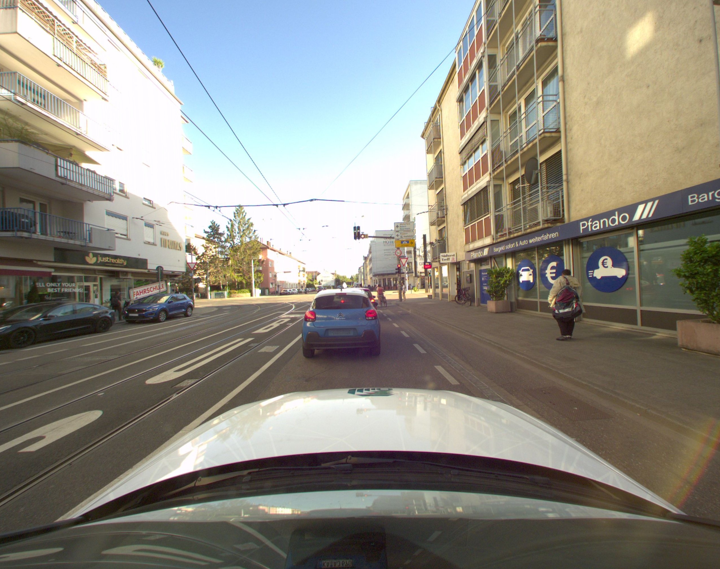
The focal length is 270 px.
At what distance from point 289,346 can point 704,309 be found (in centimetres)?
813

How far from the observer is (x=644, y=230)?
24.7 ft

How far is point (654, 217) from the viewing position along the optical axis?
5.36 meters

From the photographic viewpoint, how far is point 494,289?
11.3 metres

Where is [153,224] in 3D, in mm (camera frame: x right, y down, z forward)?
(-15439, -4477, 21009)

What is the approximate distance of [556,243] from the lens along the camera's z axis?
372 inches

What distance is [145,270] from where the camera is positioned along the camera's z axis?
20079mm

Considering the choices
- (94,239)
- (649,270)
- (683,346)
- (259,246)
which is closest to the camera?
(683,346)

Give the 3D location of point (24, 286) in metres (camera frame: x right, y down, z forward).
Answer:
(-15.72, 0.08, 13.31)

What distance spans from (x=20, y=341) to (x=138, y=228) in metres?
12.2

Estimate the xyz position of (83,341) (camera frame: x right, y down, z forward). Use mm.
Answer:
(-9997, 2019, 10188)

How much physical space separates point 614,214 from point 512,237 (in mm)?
4028

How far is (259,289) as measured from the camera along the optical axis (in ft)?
205

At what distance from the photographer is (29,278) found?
13.4 metres

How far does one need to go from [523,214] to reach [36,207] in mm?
22948

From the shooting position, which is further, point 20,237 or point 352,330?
point 20,237

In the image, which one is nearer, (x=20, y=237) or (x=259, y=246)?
(x=20, y=237)

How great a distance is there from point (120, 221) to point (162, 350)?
1594 cm

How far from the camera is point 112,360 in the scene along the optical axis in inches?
255

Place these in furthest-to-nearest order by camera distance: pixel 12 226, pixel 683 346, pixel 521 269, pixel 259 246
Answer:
1. pixel 259 246
2. pixel 12 226
3. pixel 521 269
4. pixel 683 346

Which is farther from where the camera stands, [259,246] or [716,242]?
[259,246]

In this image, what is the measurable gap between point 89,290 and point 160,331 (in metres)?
12.2

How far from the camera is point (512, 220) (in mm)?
11180
